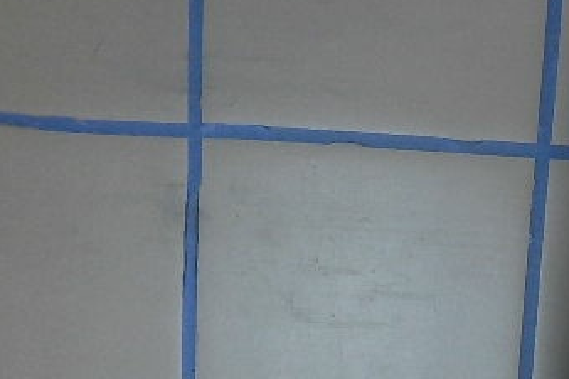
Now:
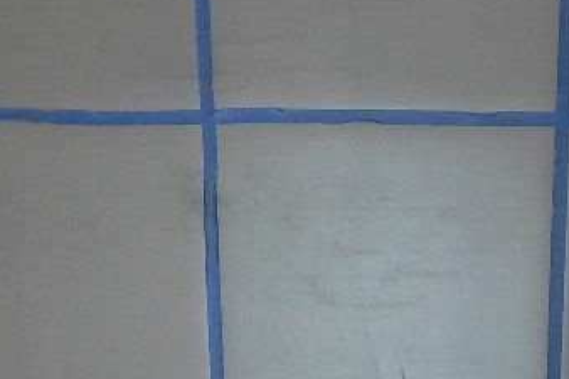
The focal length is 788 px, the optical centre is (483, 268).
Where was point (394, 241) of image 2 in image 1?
[372, 262]
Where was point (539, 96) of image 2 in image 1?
[521, 128]
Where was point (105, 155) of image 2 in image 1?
[89, 163]
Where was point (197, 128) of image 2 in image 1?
[183, 142]
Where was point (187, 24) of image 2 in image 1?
[179, 39]
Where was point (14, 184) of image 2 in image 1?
out of view
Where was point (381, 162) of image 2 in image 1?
[363, 184]
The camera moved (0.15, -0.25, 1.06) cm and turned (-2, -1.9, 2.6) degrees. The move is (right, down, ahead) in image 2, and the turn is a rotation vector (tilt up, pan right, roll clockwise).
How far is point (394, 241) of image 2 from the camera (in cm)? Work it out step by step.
Same point in image 1: (372, 262)
Lens distortion: small
Without the rotation = (372, 262) rotated by (2, 1.9, -2.6) degrees = (398, 239)
Shift in x = 398 − 394 = 4 px, too small to triangulate
Estimated depth ≈ 53.6 cm
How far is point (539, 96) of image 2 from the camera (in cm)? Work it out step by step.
Same point in image 1: (521, 128)
Lens distortion: small
Without the rotation = (521, 128) rotated by (2, 1.9, -2.6) degrees = (541, 97)
Shift in x = 541 − 539 = 2 px, too small to triangulate
Estimated depth ≈ 51.3 cm
